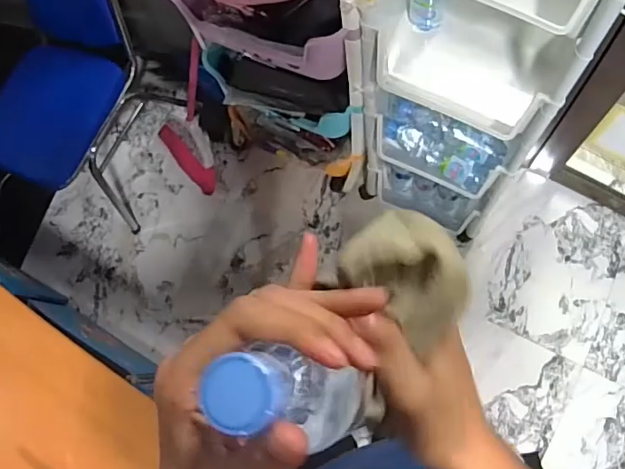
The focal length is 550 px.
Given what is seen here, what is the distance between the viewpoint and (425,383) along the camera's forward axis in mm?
285

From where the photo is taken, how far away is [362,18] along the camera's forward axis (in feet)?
2.704

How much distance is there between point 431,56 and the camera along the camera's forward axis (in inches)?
41.18

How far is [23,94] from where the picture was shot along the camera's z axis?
1.450 meters

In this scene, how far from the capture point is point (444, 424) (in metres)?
0.287

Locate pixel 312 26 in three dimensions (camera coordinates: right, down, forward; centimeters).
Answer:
(0.4, -39.7, 99.4)

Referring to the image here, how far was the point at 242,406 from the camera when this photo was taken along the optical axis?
193 mm

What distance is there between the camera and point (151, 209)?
1860 mm

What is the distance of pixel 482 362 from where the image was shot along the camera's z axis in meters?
1.589

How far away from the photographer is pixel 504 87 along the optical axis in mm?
1016

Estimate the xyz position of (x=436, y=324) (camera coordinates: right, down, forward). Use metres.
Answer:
(0.067, 0.048, 0.289)
